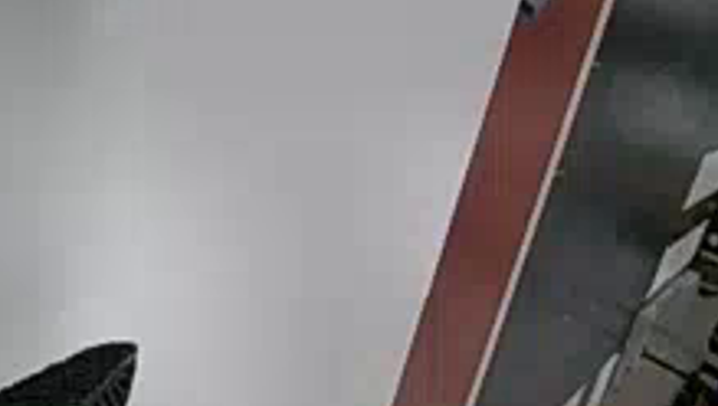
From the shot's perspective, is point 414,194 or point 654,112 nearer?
point 414,194

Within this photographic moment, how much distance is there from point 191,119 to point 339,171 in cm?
11.7

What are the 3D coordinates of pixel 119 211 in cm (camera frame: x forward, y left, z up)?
(30.9, 10.0, -0.3)

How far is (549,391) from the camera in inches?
185.30

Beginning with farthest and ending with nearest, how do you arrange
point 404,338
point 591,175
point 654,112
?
point 654,112
point 591,175
point 404,338

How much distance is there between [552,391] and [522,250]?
200.1 cm

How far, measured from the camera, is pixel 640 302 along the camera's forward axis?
623.9cm

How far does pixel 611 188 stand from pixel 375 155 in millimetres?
3850

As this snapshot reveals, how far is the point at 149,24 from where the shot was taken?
0.281m

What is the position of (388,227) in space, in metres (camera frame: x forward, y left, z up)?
(0.484, -0.021, -0.016)

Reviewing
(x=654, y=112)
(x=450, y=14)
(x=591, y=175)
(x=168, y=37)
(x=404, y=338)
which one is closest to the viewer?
(x=168, y=37)

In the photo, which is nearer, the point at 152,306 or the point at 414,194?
the point at 152,306

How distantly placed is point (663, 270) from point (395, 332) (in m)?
6.677

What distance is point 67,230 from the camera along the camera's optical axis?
0.294 metres

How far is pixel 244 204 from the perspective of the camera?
0.365m

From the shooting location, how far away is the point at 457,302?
2838mm

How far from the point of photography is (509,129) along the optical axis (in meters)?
2.582

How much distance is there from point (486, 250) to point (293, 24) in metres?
2.606

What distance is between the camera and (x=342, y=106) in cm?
39.3

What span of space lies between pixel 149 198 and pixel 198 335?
3.77 inches

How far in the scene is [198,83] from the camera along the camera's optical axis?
0.311 metres

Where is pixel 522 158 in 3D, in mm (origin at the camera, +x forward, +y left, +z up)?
(2799, -659, 178)
